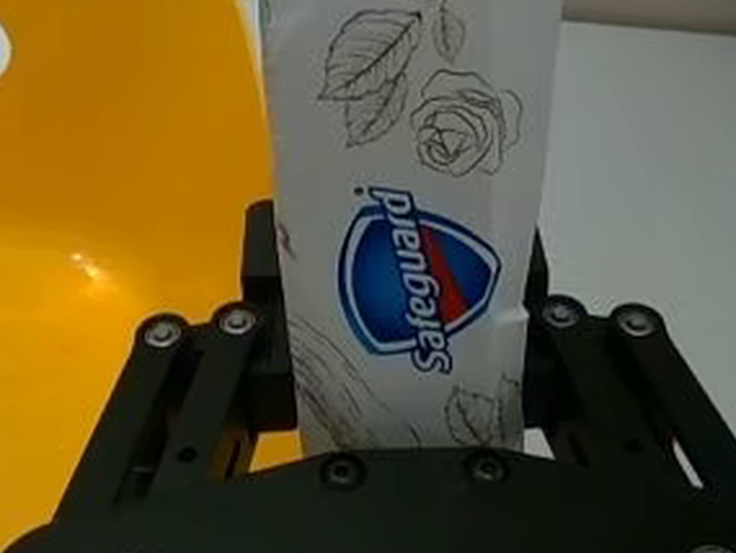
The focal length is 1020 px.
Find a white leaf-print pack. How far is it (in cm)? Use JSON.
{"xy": [414, 107], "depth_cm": 11.3}
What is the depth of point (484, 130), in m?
0.115
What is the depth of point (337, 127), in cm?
11.6
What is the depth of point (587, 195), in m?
0.432
